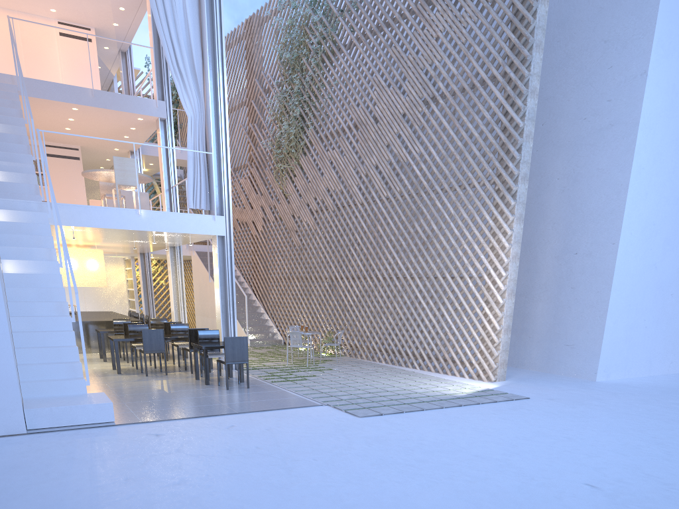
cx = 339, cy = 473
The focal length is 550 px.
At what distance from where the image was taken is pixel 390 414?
367 centimetres

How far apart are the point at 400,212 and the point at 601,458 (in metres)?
3.83

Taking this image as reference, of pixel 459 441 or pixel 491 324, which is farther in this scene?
pixel 491 324

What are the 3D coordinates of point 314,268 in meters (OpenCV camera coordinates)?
(-0.32, -2.60, 6.92)

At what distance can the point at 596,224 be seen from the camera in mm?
4947

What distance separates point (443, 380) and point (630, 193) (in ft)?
7.23

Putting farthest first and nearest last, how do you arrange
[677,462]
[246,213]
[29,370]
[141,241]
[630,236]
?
1. [246,213]
2. [141,241]
3. [630,236]
4. [29,370]
5. [677,462]

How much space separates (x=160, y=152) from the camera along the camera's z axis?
6227mm

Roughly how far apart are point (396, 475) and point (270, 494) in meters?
0.60

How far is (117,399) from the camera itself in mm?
3944

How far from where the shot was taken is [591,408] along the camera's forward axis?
13.0 feet

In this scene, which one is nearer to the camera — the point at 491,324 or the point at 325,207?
the point at 491,324

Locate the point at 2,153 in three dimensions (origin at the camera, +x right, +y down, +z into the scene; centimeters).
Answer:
(-291, -277, 471)

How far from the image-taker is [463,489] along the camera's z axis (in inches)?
91.1

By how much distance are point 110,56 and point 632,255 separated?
732cm

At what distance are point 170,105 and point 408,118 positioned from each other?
2.78m

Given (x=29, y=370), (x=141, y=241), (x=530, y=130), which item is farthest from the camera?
(x=141, y=241)

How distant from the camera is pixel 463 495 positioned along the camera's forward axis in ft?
7.37

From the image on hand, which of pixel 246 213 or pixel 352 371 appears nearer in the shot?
pixel 352 371

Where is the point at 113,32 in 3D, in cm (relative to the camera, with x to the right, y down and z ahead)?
(-279, -546, 675)

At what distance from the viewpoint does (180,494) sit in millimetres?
2207

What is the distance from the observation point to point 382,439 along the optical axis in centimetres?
305

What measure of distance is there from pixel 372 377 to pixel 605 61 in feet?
10.8
